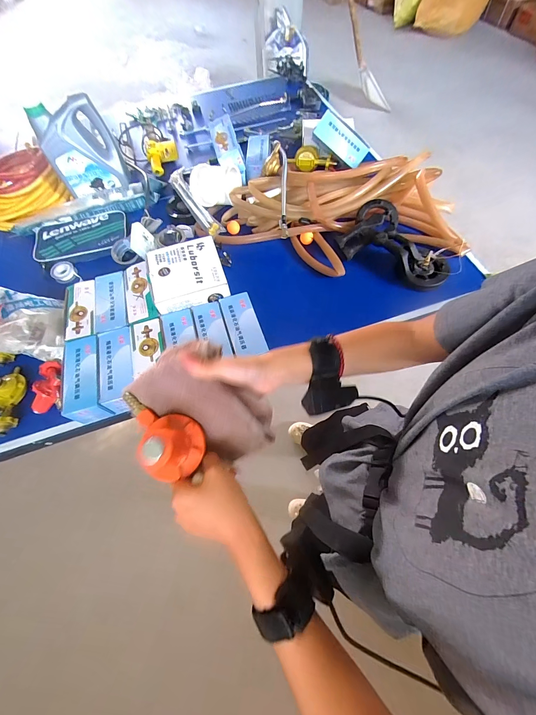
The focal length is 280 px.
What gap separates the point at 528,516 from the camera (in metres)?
0.15

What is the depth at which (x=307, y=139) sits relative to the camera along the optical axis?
95.5 cm

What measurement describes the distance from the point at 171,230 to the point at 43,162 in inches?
19.43

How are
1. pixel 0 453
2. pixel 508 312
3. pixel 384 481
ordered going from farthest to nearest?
1. pixel 0 453
2. pixel 384 481
3. pixel 508 312

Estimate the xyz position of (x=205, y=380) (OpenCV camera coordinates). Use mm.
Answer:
(-69, 26, 315)

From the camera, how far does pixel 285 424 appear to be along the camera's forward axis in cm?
138.2

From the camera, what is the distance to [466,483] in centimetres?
19.1

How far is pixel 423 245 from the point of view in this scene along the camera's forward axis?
2.760 feet

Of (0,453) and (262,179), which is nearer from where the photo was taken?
(0,453)

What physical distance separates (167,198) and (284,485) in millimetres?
1239

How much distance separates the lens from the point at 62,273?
84.8 centimetres

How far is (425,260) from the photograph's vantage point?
0.76 meters

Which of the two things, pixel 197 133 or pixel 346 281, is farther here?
pixel 197 133

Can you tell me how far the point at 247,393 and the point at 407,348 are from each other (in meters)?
0.21

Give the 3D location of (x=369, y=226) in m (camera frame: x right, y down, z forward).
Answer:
(0.289, -0.373, 0.812)

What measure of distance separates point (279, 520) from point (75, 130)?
1484 mm

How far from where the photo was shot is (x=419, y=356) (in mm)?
364

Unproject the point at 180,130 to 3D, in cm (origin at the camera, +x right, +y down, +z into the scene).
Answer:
(-38.1, -98.8, 123.7)

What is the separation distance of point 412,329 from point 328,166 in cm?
90.1

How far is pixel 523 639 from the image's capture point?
0.13 metres

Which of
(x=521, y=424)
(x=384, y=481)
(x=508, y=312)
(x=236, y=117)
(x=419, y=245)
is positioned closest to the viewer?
(x=521, y=424)

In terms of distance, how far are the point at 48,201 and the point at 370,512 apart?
1289 mm

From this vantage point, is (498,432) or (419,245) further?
(419,245)
